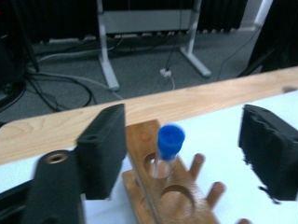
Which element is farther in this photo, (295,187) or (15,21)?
(15,21)

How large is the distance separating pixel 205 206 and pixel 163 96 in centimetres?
27.3

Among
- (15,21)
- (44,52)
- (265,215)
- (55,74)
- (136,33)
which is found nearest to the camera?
(265,215)

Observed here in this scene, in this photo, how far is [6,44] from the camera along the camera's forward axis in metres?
1.260

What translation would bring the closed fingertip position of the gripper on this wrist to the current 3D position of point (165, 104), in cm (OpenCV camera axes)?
(1.2, -2.0, 25.4)

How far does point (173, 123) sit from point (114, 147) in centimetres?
22.3

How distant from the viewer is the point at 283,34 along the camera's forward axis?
1237 millimetres

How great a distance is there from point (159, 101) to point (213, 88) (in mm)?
128

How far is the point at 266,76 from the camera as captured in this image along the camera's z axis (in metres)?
0.469

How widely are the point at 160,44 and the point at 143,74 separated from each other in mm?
596

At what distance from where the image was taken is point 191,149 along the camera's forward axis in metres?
0.269

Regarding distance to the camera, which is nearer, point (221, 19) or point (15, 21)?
point (15, 21)

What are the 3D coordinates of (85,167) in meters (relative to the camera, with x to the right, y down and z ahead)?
(-0.023, 0.020, 0.075)

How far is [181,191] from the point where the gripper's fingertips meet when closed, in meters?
0.053

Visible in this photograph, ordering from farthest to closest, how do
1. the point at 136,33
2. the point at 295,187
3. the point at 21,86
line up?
the point at 136,33 → the point at 21,86 → the point at 295,187

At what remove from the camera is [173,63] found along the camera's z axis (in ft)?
5.735

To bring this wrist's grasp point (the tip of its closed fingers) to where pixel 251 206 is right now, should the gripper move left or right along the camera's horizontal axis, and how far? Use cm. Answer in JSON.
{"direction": "right", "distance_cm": 9.4}

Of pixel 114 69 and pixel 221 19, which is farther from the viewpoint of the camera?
pixel 221 19

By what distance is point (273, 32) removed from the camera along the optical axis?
4.151 ft

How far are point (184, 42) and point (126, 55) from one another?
66.6 cm

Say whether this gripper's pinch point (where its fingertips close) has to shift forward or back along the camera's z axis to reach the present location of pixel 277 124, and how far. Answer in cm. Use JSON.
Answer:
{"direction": "back", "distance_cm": 3.9}

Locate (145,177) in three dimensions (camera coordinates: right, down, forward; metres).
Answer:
(-0.002, 0.046, 0.143)

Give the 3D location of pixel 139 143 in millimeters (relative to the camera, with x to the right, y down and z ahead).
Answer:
(-7, 25, 165)

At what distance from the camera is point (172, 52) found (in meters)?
1.891

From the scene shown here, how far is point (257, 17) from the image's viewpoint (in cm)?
247.0

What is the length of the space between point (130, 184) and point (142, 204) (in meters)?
0.026

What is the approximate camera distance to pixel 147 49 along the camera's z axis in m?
1.928
